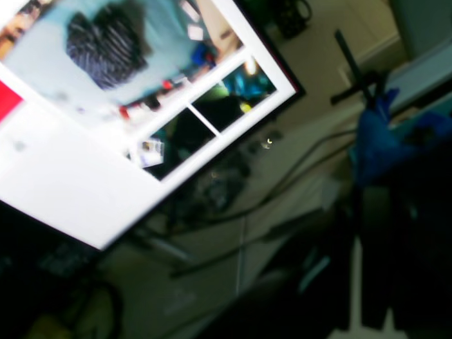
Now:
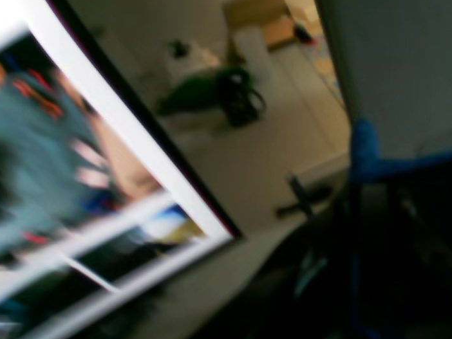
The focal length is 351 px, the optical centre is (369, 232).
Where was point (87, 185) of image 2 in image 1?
[190, 39]
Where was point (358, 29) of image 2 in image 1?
out of view
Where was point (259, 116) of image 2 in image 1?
[306, 24]
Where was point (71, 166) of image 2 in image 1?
[181, 22]
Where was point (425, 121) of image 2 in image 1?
out of view
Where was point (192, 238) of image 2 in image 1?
[267, 91]
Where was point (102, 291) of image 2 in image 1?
[211, 135]
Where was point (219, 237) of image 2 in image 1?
[287, 91]
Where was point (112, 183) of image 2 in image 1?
[205, 36]
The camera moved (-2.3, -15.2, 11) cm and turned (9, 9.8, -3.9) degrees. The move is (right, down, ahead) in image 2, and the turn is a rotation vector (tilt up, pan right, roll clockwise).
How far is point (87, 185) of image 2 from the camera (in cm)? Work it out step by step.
In image 1: (190, 39)
Lens distortion: small
Without the rotation = (190, 39) rotated by (-9, -9.8, 3.9) degrees = (137, 77)
Parallax in y = 77 - 185 = -108 px
Pixels from centre = 77 - 232 = -155 px
Depth = (focal length * move down - pixels from centre * move ahead) / parallax = (351 * (-15.2) - (-155) * 11) / (-108) = (-5335.2 - (-1705)) / (-108) = -3630.2 / (-108) = 33.6 cm
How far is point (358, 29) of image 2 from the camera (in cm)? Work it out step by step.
In image 1: out of view, so can't triangulate
Depth by eye ≈ 44.3 cm
